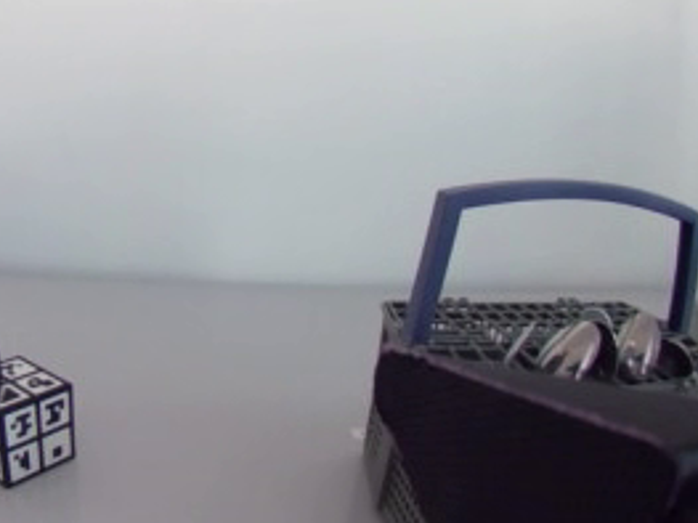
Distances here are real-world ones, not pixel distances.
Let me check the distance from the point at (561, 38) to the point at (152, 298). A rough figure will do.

The Euclidean distance from the point at (561, 38) to the point at (152, 298) measures 70 cm.

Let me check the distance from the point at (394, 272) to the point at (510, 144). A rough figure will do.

The Euclidean distance from the point at (394, 272) to the point at (510, 144) measures 26 cm.

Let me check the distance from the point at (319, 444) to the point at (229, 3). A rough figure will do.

The Euclidean distance from the point at (319, 444) to the point at (229, 3) measures 55 cm.

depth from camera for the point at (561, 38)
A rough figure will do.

From where the picture was taken, the point at (561, 38) is about 84 cm away.

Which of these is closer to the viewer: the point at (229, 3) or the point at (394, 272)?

Between the point at (229, 3) and the point at (394, 272), the lens is nearest to the point at (229, 3).

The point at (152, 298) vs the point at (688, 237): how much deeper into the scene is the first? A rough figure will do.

The point at (152, 298) is farther from the camera than the point at (688, 237) by 33 cm.

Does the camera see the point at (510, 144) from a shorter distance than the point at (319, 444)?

No.

